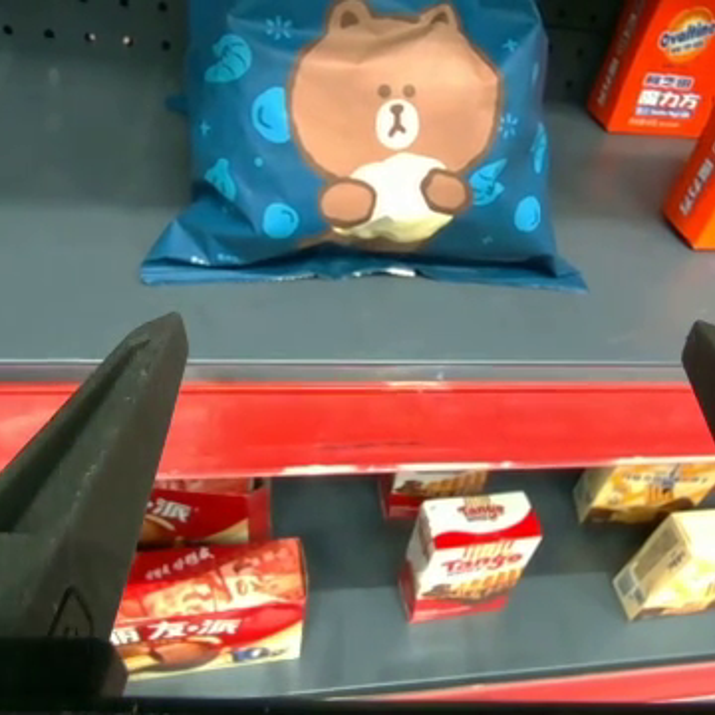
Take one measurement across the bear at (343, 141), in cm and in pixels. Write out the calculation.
Real size ≈ 16.9 cm
Endpoints: (191, 139), (547, 145)
Size in pixels = √((547 − 191)² + (145 − 139)²) = 356 px
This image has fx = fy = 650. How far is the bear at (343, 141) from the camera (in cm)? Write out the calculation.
Depth = focal length × real size / size in pixels = 650 × 16.9 / 356 = 30.9 cm
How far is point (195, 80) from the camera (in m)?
0.283
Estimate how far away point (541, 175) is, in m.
0.329
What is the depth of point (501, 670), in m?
0.624
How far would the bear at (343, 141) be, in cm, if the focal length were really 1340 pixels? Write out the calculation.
Depth = focal length × real size / size in pixels = 1340 × 16.9 / 356 = 63.6 cm
